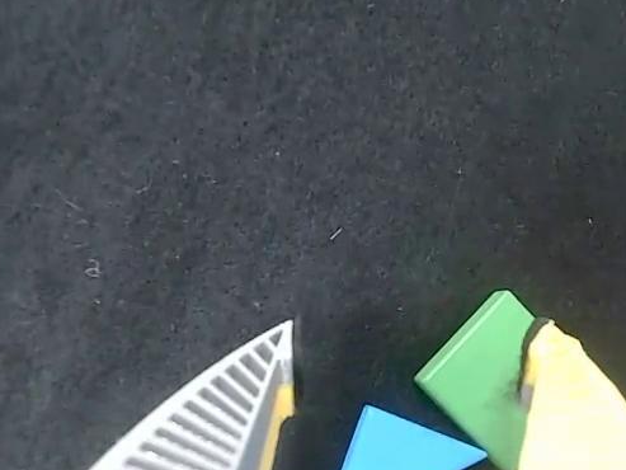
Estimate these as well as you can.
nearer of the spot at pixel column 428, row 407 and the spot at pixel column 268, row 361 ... the spot at pixel column 268, row 361
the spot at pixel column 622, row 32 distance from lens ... 176 mm
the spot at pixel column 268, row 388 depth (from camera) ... 106 mm
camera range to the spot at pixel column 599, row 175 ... 170 mm
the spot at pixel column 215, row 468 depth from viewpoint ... 87 mm
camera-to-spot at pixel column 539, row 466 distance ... 87 mm
